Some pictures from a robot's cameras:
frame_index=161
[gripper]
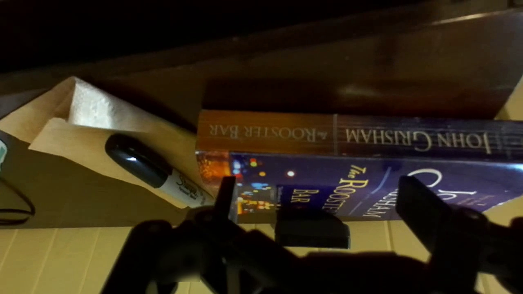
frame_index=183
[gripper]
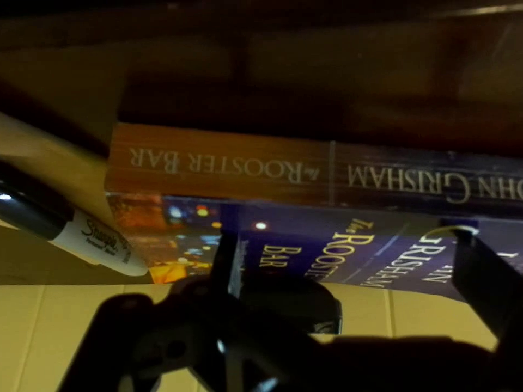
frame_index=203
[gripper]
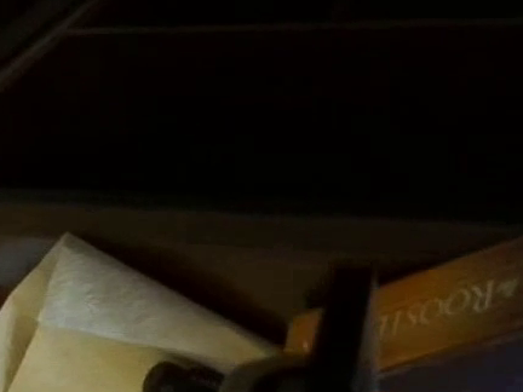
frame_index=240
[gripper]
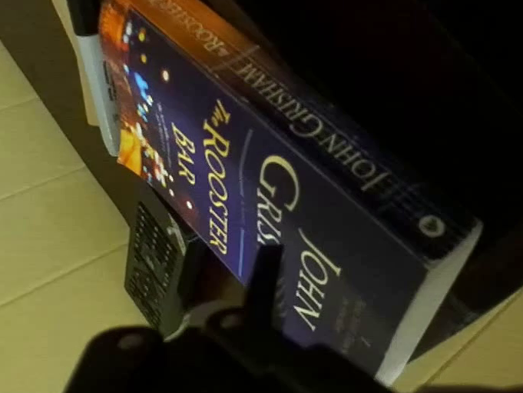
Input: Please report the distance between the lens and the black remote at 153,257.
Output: 37.0cm
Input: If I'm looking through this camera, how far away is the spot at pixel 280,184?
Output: 20.2cm
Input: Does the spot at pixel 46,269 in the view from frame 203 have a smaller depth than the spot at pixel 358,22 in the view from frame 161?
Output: Nope
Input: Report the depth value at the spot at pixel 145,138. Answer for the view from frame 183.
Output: 13.6cm
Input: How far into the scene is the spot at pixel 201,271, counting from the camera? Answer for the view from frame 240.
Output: 36.2cm
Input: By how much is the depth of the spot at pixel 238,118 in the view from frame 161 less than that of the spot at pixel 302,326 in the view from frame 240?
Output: 7.4cm
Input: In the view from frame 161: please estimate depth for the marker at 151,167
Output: 20.8cm
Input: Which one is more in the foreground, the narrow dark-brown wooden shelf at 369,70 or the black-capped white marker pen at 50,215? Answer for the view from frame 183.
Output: The narrow dark-brown wooden shelf
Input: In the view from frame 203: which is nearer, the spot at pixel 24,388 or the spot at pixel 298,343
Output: The spot at pixel 298,343
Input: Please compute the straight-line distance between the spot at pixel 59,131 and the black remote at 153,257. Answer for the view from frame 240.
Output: 21.4cm
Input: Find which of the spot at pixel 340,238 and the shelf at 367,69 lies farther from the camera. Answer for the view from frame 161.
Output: The spot at pixel 340,238
